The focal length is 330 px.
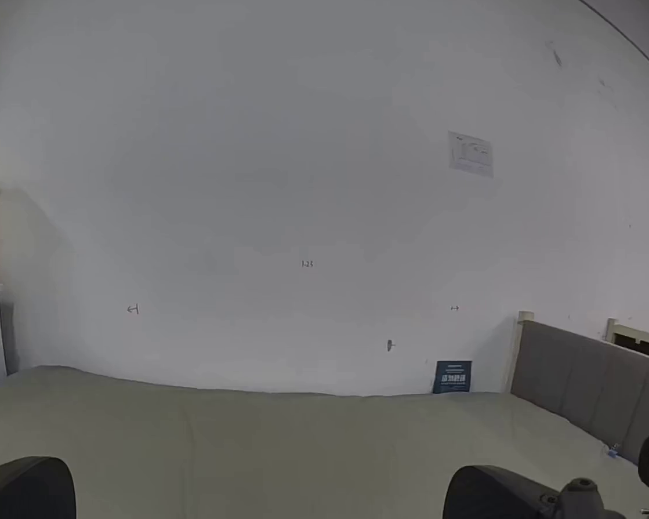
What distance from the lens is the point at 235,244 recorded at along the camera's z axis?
1.125 meters

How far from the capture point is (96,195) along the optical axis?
3.404 feet

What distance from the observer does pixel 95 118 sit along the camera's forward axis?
1.032 meters

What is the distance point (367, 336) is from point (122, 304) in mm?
932

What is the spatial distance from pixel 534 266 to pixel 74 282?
1954 mm

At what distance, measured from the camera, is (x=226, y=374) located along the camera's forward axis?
43.65 inches

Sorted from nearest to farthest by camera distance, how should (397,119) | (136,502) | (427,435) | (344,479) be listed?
(136,502) < (344,479) < (427,435) < (397,119)

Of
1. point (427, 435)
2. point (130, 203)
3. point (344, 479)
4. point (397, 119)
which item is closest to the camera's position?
point (344, 479)

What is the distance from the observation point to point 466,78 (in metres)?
1.303

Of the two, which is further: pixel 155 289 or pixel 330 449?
pixel 155 289

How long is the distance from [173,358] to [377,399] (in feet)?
2.494

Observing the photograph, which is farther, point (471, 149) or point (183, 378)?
point (471, 149)

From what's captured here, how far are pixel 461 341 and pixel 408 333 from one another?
0.254m

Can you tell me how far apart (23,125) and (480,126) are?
199.9 centimetres

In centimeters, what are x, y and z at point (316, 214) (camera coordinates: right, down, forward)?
(-2.4, -16.0, 117.7)

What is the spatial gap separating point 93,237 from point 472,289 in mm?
1513

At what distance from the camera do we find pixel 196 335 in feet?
3.592

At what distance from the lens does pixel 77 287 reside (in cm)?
101.9

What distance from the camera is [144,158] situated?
3.507 feet

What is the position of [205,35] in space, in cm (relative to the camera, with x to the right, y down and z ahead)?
(-42.9, -94.1, 110.0)

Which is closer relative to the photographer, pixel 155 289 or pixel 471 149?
pixel 155 289

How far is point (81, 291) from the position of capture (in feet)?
3.354

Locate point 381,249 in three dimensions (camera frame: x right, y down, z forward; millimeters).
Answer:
(211, -39, 1219)
